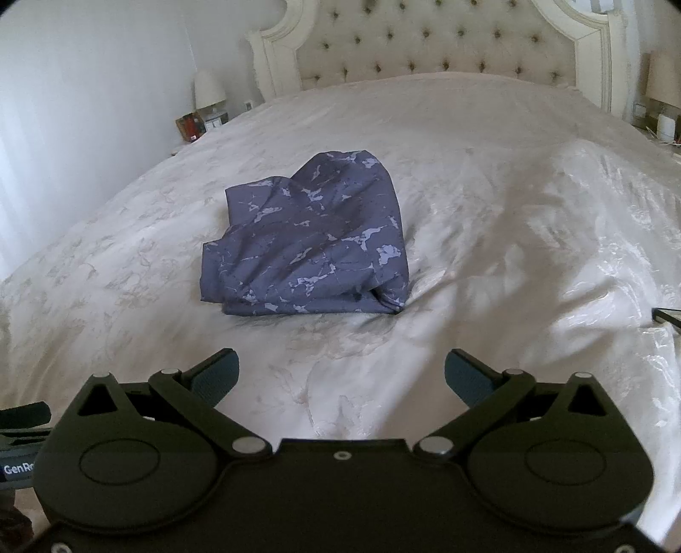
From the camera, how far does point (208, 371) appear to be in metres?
0.103

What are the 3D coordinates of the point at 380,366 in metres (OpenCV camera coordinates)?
(0.031, 0.073, 0.270)

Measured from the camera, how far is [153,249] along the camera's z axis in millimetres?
526

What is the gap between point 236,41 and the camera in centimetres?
133.8

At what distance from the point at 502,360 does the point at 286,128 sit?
98.0 cm

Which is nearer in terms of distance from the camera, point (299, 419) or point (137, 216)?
point (299, 419)

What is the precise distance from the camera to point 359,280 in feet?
1.036

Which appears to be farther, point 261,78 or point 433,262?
point 261,78

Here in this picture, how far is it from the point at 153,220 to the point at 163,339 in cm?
41.5

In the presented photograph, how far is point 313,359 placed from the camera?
0.941 ft

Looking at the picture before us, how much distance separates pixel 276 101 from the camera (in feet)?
4.233

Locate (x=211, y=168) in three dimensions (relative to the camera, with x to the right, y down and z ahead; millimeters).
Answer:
(-384, -331, 809)

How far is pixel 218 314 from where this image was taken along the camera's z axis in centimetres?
36.1

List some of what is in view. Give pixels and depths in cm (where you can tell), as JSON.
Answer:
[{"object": "tufted cream headboard", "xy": [434, 47], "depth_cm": 101.4}, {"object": "lamp", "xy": [662, 85]}]

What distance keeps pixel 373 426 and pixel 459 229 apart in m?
0.287

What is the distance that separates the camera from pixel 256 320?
344 millimetres

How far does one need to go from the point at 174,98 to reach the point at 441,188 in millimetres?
1826

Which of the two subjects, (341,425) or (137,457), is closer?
(137,457)
